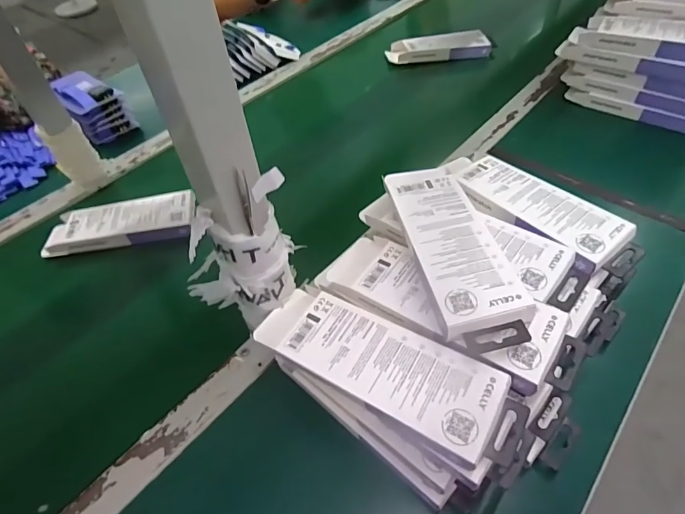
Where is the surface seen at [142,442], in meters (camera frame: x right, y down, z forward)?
(-0.192, 0.178, 0.403)

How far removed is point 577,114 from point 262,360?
0.683 metres

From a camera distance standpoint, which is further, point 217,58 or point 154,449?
point 154,449

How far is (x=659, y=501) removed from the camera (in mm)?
957

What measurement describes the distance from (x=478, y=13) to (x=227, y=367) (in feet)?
6.644

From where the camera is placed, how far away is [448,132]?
1.112 m

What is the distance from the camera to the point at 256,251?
0.332 meters

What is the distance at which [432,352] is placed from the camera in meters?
0.333

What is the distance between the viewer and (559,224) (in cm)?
41.3

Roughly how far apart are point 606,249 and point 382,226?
0.691ft

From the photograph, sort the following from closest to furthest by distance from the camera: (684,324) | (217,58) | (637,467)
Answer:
1. (217,58)
2. (637,467)
3. (684,324)

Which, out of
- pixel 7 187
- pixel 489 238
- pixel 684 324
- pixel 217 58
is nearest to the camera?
pixel 217 58

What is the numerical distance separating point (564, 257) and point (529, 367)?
0.120 m

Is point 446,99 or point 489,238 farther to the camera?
point 446,99

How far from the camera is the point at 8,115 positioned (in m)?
0.737

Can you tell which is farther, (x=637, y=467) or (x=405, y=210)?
(x=637, y=467)

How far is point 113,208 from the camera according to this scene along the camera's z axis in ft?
1.974

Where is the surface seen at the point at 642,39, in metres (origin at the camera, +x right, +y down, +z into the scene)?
(0.433, -0.314, 0.607)

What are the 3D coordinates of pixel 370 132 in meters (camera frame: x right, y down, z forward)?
(0.059, -0.262, 0.889)

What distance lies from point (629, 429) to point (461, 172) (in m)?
0.973

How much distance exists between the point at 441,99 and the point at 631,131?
1.395 ft

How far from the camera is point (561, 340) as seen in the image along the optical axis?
33.4 centimetres

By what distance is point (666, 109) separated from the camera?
655 mm
